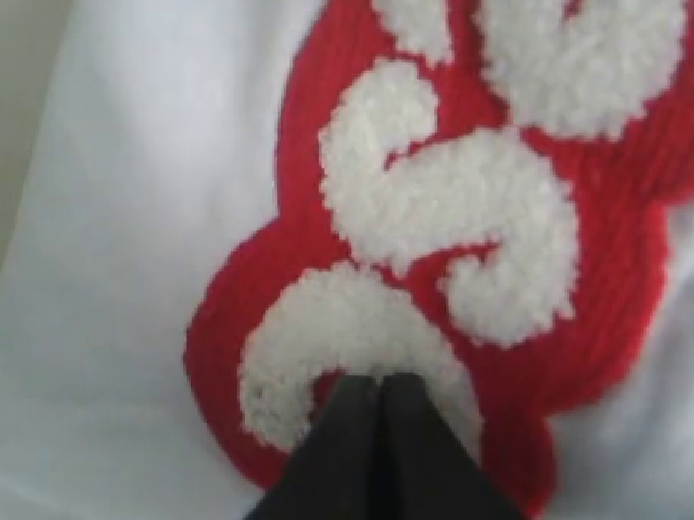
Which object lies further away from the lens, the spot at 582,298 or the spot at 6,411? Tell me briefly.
I'd go with the spot at 6,411.
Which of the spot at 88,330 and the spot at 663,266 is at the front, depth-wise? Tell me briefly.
The spot at 663,266, I think.
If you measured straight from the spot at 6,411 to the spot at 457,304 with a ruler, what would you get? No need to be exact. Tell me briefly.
Roughly 0.09 meters in a straight line.
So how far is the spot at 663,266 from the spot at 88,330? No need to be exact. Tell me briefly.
Best guess: 0.09 meters.
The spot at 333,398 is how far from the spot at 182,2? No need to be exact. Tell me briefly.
Estimated: 0.06 meters.
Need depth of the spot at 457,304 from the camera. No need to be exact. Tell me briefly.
It's 0.11 meters away.
